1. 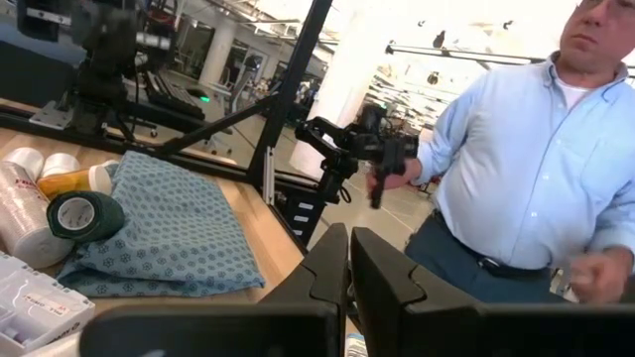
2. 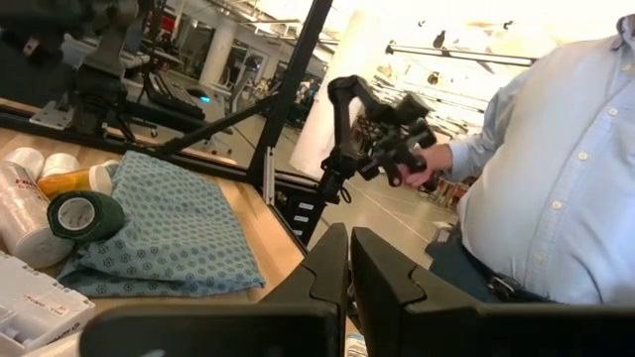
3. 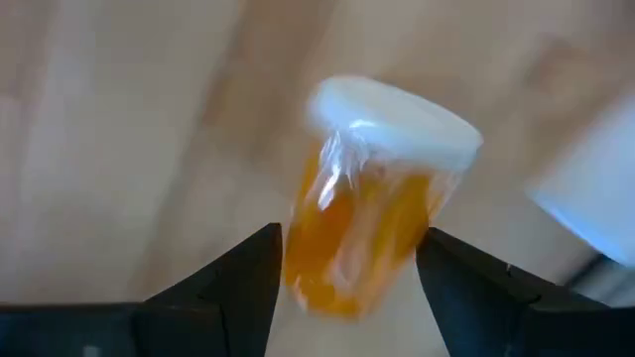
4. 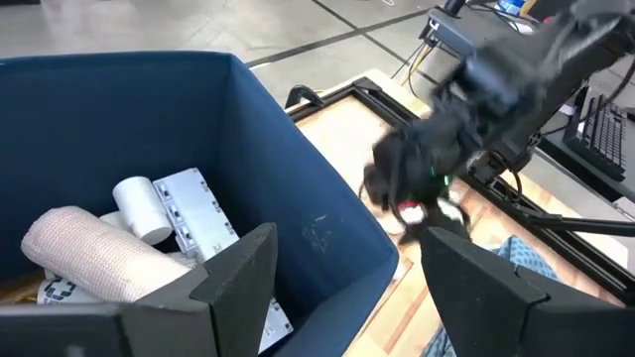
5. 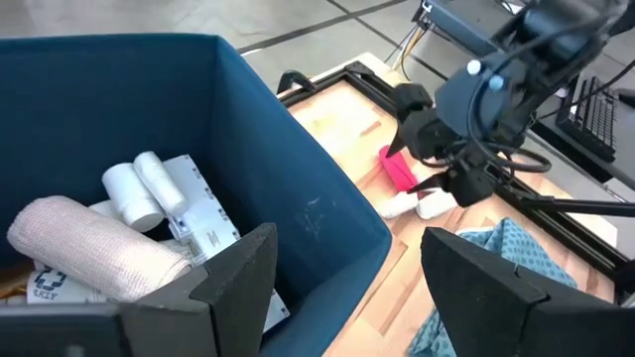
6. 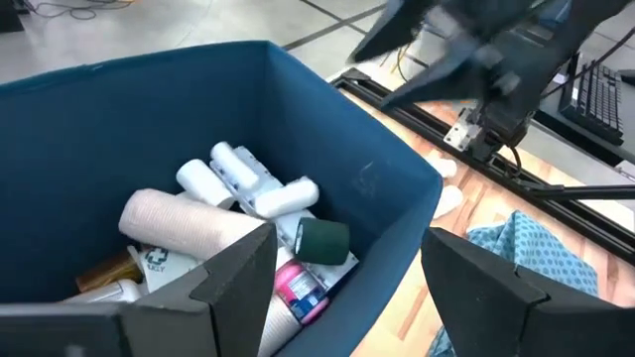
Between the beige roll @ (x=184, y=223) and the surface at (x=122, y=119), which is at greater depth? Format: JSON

{"value": "beige roll @ (x=184, y=223)"}

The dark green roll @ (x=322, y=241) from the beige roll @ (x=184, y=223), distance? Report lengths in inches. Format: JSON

{"value_in": 6.0}

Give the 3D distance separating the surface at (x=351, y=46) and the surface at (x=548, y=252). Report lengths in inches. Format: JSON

{"value_in": 101.6}

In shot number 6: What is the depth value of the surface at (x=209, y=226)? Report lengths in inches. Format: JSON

{"value_in": 13.9}

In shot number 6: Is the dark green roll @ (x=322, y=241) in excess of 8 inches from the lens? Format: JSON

{"value": true}

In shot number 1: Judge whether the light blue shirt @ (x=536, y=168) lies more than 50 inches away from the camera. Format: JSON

{"value": false}

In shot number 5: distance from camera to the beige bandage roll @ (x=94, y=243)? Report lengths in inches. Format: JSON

{"value_in": 11.5}

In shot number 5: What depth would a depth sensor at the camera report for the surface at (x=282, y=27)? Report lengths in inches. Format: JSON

{"value_in": 101.3}

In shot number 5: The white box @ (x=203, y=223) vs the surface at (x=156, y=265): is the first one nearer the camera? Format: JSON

{"value": false}

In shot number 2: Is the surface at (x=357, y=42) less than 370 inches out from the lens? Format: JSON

{"value": true}

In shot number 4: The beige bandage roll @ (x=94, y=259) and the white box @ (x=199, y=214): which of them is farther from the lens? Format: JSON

{"value": "white box"}

